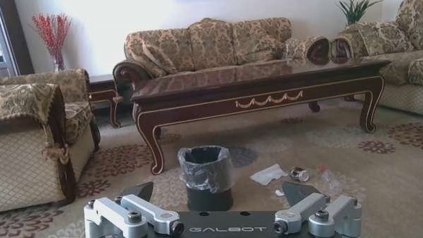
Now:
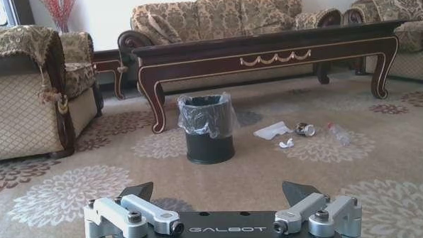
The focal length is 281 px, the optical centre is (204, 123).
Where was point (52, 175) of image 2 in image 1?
[56, 228]
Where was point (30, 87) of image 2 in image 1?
[32, 141]
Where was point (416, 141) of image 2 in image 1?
[404, 189]
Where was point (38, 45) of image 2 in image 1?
[41, 105]
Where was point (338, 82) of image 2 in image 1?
[328, 109]
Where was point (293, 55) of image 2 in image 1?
[286, 96]
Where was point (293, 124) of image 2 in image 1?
[287, 166]
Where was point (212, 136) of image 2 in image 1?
[212, 191]
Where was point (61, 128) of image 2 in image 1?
[62, 178]
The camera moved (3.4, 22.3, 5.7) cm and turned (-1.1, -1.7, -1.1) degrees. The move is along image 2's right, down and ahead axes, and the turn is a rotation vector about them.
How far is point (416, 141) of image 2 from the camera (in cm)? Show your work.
In image 1: (404, 189)
Lens distortion: small
Without the rotation = (404, 189) rotated by (1.1, 1.7, 1.1) degrees = (415, 189)
Parallax in y = 189 - 141 = 48 px
Pixels from centre = 189 - 123 = 66 px
Depth = (focal length * move down - pixels from centre * move ahead) / parallax = (281 * 22.3 - 66 * 5.7) / 48 = (6266.3 - 376.2) / 48 = 5890.1 / 48 = 122.7 cm
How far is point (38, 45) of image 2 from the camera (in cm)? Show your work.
In image 1: (41, 105)
Lens distortion: small
Without the rotation = (41, 105) rotated by (1.1, 1.7, 1.1) degrees = (52, 97)
Parallax in y = 97 - 45 = 52 px
Pixels from centre = 97 - 123 = -26 px
Depth = (focal length * move down - pixels from centre * move ahead) / parallax = (281 * 22.3 - (-26) * 5.7) / 52 = (6266.3 - (-148.2)) / 52 = 6414.5 / 52 = 123.4 cm
